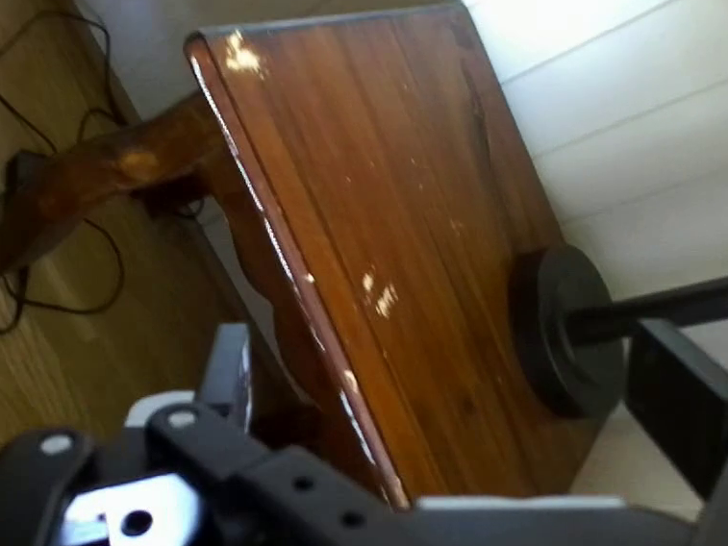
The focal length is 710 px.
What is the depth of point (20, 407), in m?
0.726
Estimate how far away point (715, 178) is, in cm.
60.8
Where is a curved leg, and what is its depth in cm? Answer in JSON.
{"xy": [145, 155], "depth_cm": 45.8}
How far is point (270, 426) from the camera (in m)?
0.936
